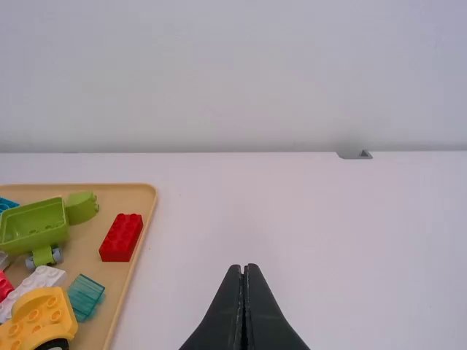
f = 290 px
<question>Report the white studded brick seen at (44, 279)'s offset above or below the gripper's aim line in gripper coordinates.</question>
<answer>down: 15.5 cm</answer>
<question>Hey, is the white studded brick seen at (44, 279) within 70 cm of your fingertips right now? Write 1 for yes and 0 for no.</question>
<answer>1</answer>
